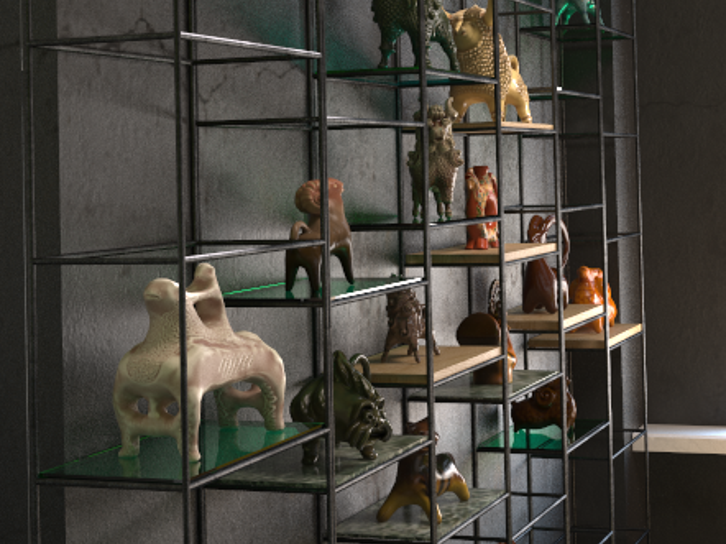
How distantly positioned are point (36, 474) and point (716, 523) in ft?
11.3

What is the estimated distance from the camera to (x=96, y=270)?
248 cm

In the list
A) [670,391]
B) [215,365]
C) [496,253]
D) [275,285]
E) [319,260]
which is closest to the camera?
[215,365]

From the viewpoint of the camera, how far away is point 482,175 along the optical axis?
150 inches

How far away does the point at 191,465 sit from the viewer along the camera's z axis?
2342mm

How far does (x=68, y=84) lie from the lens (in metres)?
2.40

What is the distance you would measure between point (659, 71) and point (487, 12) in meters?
1.72

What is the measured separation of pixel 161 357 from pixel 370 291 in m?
0.59

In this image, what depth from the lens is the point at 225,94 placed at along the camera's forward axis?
9.40 feet

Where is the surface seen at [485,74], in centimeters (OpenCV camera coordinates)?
(31, -50, 368)

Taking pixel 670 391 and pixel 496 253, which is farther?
pixel 670 391

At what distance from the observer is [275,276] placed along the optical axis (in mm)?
3063

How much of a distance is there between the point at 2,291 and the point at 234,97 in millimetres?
714

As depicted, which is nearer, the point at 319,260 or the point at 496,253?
the point at 319,260

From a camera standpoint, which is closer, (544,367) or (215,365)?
(215,365)

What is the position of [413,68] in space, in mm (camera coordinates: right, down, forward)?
(107, -438, 3111)

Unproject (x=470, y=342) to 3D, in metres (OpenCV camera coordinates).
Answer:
(0.28, 0.18, 3.77)

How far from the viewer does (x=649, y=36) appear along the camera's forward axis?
5.19m

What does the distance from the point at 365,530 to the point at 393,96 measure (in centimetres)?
106

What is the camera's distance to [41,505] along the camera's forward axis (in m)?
2.44

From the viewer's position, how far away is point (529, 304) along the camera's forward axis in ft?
14.0

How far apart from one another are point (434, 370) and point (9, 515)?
108 centimetres

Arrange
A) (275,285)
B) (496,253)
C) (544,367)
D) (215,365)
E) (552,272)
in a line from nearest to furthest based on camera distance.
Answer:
1. (215,365)
2. (275,285)
3. (496,253)
4. (552,272)
5. (544,367)
